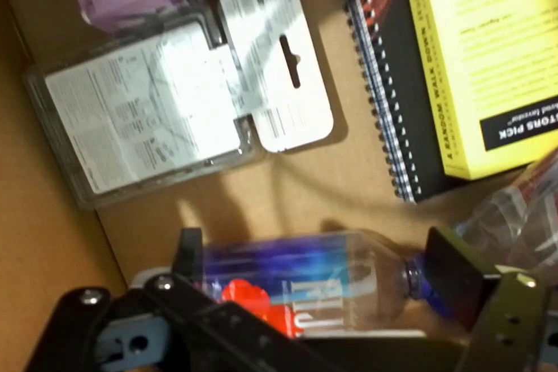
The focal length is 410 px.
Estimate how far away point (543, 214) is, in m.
0.202
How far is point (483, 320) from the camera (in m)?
0.093
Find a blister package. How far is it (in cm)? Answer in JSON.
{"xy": [145, 130], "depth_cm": 26.6}
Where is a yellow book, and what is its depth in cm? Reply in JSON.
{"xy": [509, 49], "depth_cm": 22.7}
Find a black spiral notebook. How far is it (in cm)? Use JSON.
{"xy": [381, 17], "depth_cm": 25.0}
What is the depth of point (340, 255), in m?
0.256
